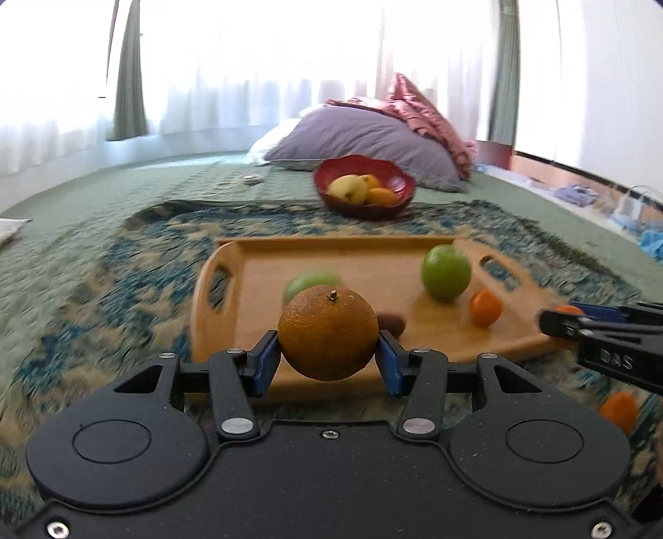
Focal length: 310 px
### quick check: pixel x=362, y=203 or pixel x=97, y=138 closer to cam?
pixel x=362, y=203

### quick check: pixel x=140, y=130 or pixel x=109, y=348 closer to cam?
pixel x=109, y=348

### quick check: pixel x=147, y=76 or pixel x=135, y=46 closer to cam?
pixel x=135, y=46

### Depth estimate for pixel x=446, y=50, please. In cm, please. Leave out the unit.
139.9

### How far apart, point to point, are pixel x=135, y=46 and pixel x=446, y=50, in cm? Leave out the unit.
172.3

